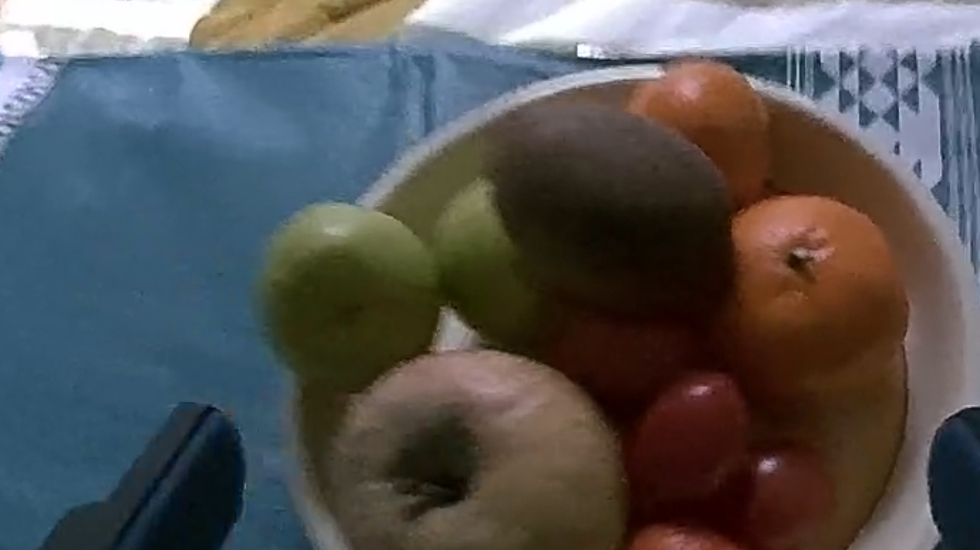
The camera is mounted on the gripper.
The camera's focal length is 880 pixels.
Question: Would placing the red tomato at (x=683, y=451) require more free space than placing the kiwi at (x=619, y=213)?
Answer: no

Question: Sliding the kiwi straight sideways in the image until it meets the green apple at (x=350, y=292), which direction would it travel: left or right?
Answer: left

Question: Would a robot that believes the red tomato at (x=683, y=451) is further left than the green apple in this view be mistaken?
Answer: yes

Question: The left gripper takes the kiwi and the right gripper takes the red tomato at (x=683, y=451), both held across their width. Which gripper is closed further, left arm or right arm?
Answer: right arm

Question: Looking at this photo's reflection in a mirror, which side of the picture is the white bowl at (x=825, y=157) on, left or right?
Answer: left

